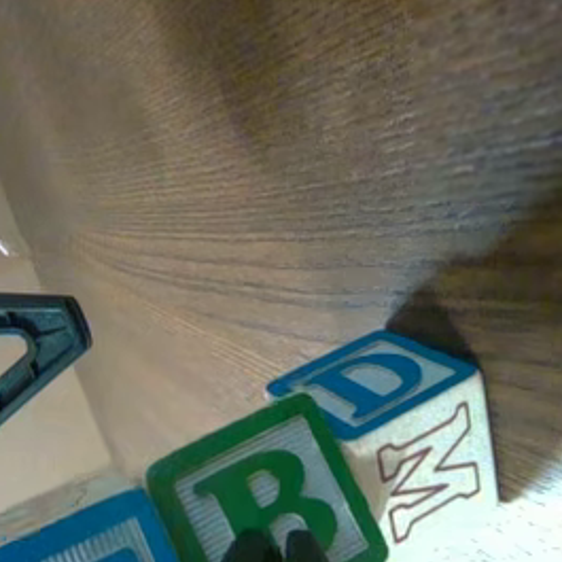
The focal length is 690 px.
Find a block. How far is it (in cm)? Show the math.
Pixel: (261, 478)
Edges: (182, 557), (352, 475)
Size in pixels = sqrt((352 - 182)^2 + (557 - 475)^2) = 189 px
Real size ≈ 2.8 cm
Depth = focal length * real size / size in pixels = 690 * 2.8 / 189 = 10.2 cm
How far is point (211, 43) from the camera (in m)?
0.163
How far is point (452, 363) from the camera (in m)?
0.123
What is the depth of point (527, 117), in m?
0.091
